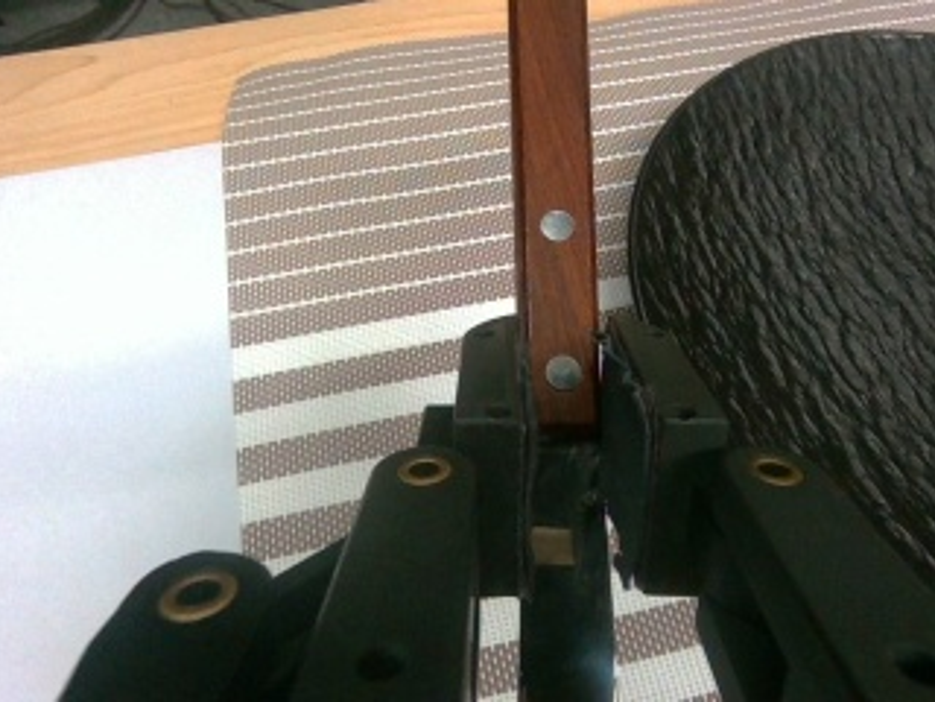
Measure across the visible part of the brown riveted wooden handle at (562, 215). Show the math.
Physical span ≈ 1.1 cm
Edge pixels: (518, 217), (591, 214)
Span in the image = √((591 - 518)² + (217 - 214)²) = 73 px
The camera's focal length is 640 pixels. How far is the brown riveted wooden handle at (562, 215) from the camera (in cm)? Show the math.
Distance = focal length × physical span / span in the image = 640 × 1.1 / 73 = 9.6 cm
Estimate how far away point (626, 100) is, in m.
0.251
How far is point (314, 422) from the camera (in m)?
0.191
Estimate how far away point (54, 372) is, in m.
0.197
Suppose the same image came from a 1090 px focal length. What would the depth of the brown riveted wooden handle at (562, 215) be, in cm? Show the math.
Distance = focal length × physical span / span in the image = 1090 × 1.1 / 73 = 16.4 cm
